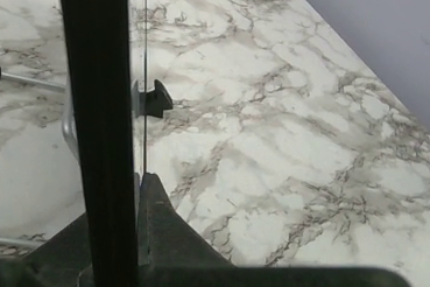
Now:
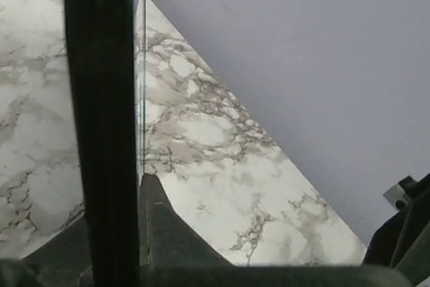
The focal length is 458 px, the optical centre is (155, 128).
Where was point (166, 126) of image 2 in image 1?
[359, 173]
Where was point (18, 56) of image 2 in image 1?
[217, 103]
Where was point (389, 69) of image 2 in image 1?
out of view
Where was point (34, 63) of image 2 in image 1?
[231, 109]
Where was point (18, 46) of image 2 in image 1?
[217, 92]
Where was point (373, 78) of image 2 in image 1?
out of view
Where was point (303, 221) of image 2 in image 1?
out of view
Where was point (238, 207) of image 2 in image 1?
out of view
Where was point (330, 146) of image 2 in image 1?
out of view
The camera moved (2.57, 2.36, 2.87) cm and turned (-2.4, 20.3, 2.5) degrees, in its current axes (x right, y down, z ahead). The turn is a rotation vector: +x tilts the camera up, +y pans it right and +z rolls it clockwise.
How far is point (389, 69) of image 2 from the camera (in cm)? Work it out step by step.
Match in image 1: out of view, so can't triangulate
Estimated depth ≈ 59.3 cm
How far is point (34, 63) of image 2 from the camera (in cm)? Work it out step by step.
Match in image 1: (231, 109)
Lens distortion: small
Without the rotation = (231, 109) rotated by (2.4, -20.3, -2.5) degrees = (66, 90)
Disparity in x = 66 - 34 = 32 px
Pixels from centre = 66 - 155 = -89 px
Depth = (focal length * move right - pixels from centre * move ahead) / disparity = (458 * 2.57 - (-89) * 2.87) / 32 = (1177.06 - (-255.43)) / 32 = 1432.49 / 32 = 44.8 cm
